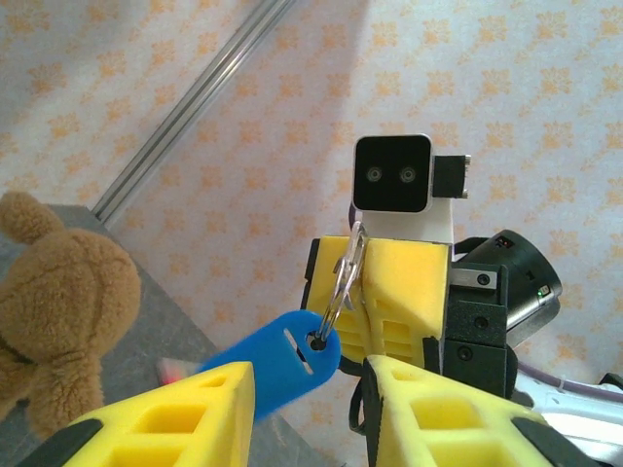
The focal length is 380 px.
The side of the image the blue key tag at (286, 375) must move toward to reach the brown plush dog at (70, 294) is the left.
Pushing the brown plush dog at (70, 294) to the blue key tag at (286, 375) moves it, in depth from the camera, closer
